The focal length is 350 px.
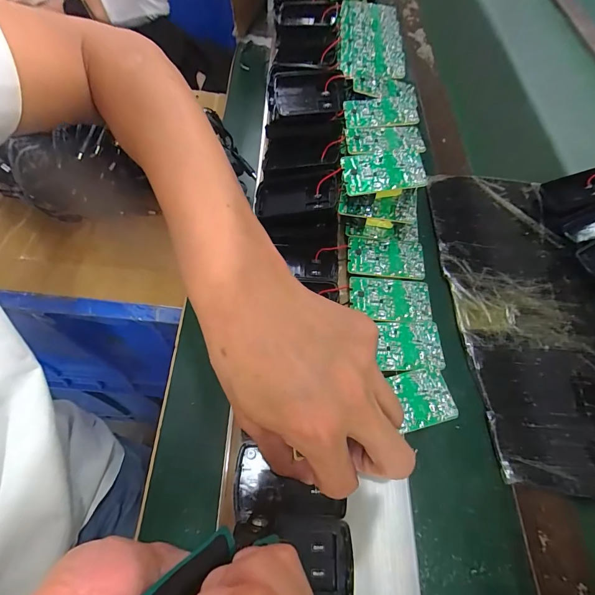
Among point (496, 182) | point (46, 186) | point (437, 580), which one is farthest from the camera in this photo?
point (496, 182)

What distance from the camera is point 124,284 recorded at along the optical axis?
0.371 meters

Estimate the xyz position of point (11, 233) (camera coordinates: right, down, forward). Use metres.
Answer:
(-0.330, -0.074, 0.402)

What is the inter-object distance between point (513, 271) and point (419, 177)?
0.604 ft

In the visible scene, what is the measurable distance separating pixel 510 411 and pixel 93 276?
1.400 ft

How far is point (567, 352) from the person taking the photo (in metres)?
0.336

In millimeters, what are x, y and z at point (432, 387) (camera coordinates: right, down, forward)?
(93, 62, 239)

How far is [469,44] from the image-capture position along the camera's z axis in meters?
0.634

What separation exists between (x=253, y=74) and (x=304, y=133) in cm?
29.3

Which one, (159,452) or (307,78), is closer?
(159,452)

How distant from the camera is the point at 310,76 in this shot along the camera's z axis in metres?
0.341

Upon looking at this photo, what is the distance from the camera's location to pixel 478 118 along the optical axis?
61.6 cm

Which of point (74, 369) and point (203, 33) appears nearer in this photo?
point (74, 369)

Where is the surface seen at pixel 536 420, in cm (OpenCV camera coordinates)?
(20.7, 10.6, 30.2)

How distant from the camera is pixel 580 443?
0.968ft

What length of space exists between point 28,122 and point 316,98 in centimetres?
24.0

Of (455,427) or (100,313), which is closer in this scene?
(455,427)

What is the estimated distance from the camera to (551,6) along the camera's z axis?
2.354 ft

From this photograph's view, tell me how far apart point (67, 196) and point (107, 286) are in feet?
0.390

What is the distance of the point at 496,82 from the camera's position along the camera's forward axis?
0.619m

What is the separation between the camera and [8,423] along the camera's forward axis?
0.922 ft

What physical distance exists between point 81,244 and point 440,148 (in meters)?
0.471

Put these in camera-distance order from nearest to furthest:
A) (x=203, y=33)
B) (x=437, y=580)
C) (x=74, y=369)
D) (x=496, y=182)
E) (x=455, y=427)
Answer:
(x=437, y=580) < (x=455, y=427) < (x=496, y=182) < (x=74, y=369) < (x=203, y=33)
